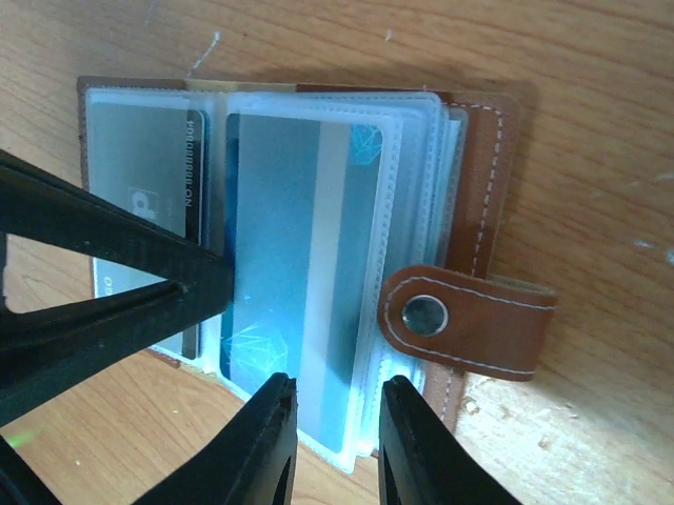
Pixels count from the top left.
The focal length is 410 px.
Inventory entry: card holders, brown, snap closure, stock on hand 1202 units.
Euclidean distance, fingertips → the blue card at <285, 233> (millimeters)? approx. 43 millimetres
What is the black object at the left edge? It is part of the robot's or hand-held tool's gripper.
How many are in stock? 1202 units
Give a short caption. An open brown card holder with clear plastic sleeves lies on a wooden surface near a black gripper.
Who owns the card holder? The photo doesn't show who owns it, so I can't tell.
